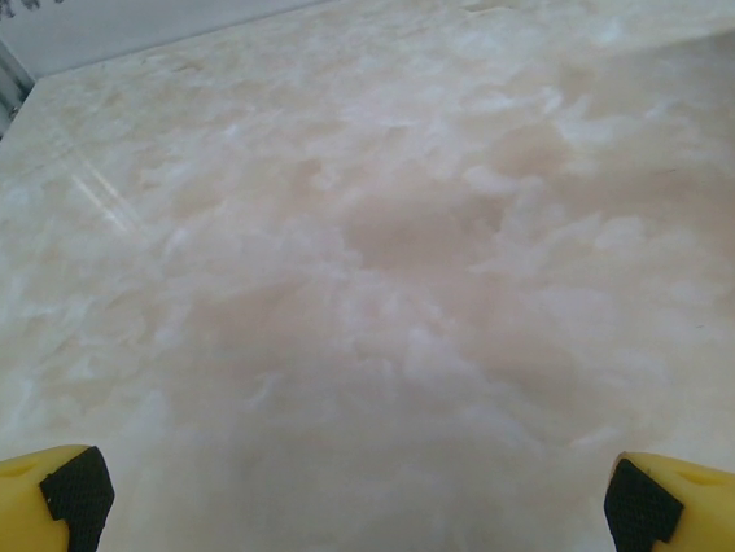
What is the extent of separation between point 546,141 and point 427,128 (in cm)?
6.0

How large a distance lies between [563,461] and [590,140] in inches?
5.87

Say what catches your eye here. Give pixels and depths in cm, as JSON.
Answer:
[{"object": "marble-patterned table", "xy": [372, 233], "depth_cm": 23.3}]

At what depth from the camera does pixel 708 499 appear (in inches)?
2.82

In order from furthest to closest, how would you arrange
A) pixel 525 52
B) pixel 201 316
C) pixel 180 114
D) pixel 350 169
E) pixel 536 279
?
pixel 180 114 → pixel 525 52 → pixel 350 169 → pixel 201 316 → pixel 536 279

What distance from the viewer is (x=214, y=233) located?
0.840 ft

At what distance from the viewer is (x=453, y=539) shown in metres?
0.152

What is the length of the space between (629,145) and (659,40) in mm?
81

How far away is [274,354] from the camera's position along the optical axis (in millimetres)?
206

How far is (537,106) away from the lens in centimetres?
25.9

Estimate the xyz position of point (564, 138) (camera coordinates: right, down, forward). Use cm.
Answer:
(9.2, -6.4, 24.2)

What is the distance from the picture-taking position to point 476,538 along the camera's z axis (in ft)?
0.496

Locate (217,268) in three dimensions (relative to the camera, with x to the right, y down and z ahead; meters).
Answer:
(-0.072, -0.003, 0.241)

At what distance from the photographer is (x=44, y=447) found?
7.93 inches

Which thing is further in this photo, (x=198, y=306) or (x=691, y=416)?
(x=198, y=306)

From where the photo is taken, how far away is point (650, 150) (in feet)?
0.741

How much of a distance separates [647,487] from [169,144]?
1.016 feet

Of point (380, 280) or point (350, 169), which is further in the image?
point (350, 169)
